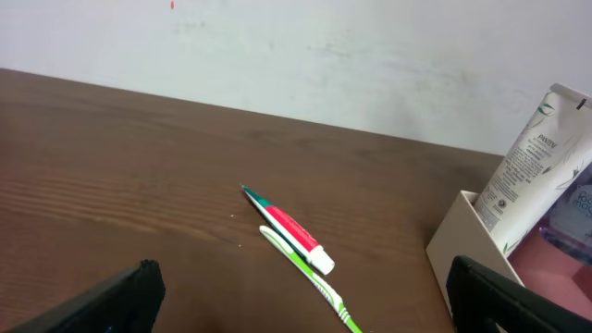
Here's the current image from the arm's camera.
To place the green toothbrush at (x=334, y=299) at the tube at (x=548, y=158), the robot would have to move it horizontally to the right in the image.
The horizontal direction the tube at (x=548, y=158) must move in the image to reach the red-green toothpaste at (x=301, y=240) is left.
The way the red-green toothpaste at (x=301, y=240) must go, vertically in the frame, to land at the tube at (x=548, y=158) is up.
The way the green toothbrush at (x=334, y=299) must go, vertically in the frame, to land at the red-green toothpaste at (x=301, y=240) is up.
